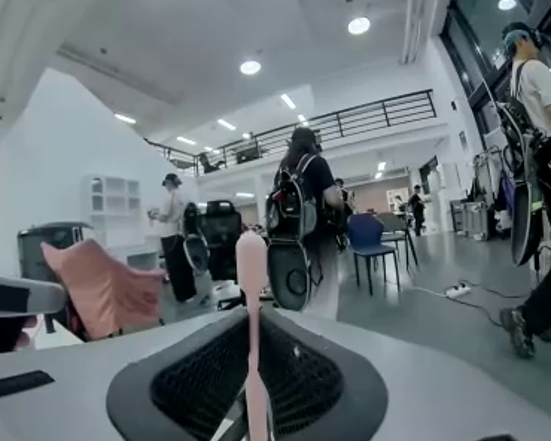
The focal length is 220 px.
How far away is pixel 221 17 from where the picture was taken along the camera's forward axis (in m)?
3.976

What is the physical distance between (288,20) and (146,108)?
592.3cm

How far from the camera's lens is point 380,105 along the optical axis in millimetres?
5358

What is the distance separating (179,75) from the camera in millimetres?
5769

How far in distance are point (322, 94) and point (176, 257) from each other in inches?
237.02

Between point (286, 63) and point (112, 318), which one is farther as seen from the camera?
point (286, 63)

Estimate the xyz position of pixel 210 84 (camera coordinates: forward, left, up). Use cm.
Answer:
(636.7, 206.2, 444.3)

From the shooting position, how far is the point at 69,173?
2390 millimetres

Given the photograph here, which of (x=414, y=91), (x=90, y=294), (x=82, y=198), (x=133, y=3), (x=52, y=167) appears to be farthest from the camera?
(x=414, y=91)

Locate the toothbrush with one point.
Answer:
[252, 268]

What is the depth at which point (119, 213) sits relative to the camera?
313.2 cm

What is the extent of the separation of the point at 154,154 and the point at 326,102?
4925 mm

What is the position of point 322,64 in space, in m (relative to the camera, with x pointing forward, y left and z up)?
(5.633, -1.447, 4.466)

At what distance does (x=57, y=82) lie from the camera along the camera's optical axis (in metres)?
2.179

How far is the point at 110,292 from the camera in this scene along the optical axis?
108.5cm

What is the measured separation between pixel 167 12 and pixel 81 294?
233.23 inches

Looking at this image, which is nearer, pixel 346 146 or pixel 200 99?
pixel 346 146

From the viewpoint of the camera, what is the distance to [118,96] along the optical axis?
236.73 inches
